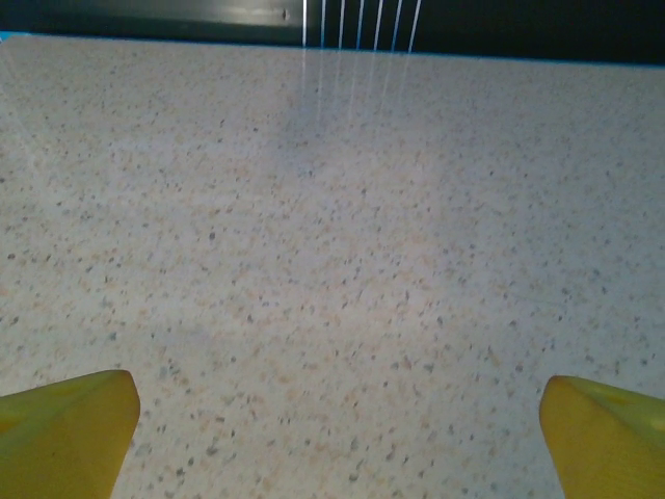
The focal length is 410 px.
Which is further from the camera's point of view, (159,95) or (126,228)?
(159,95)

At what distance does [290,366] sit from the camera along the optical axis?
174 millimetres

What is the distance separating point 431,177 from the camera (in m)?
0.267

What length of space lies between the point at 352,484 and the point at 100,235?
0.579 ft

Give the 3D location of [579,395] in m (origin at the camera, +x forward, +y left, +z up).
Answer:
(0.079, -0.049, -0.029)

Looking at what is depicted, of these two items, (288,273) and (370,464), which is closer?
(370,464)

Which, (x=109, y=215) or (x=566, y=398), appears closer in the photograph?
(x=566, y=398)

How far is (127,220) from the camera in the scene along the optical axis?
224 millimetres

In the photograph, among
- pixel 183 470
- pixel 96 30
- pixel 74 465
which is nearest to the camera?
pixel 74 465

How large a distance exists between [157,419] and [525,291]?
18.2 cm

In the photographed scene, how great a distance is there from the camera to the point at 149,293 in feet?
0.636

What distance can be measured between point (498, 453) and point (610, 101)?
13.62 inches

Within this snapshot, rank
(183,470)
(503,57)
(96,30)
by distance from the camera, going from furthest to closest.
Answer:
(503,57) > (96,30) > (183,470)

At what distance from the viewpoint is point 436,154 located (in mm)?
285

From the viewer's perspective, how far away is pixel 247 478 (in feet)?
0.474

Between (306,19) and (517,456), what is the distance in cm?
40.8

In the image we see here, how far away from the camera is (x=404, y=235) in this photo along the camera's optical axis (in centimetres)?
23.1

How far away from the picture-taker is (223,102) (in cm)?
31.4

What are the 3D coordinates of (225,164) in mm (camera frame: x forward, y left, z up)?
(263, 69, 55)

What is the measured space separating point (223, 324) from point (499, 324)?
0.131 meters

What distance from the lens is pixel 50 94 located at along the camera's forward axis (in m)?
0.307

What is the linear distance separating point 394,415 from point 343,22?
380 millimetres

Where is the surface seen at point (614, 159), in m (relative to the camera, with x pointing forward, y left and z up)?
(0.297, -0.209, 0.066)
